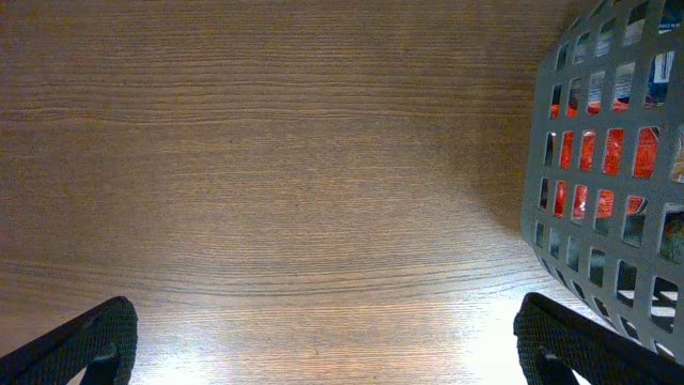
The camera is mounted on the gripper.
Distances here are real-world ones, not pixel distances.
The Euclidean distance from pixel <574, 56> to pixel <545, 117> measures 0.05 m.
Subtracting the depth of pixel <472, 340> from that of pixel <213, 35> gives -0.05 m.
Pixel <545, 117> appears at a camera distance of 0.29 m.
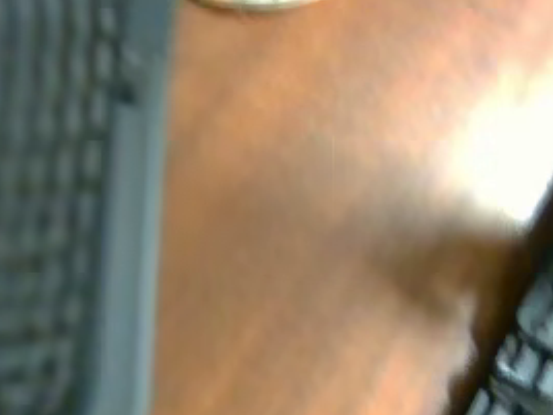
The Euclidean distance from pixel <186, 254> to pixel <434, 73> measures 0.25 m.
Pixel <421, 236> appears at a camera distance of 0.51 m.
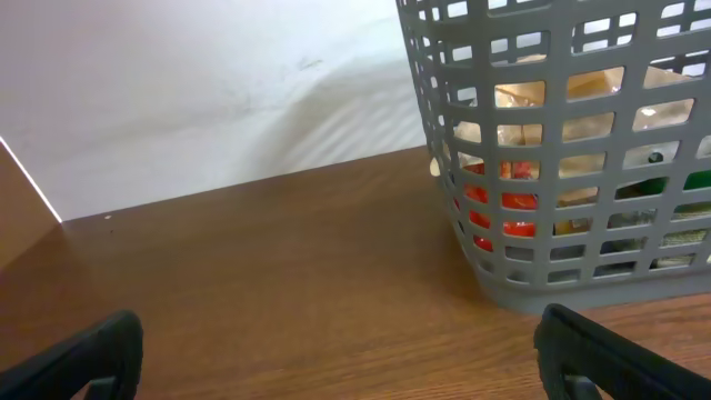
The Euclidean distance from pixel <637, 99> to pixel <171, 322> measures 0.42 m.
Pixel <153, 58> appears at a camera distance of 0.54 m.
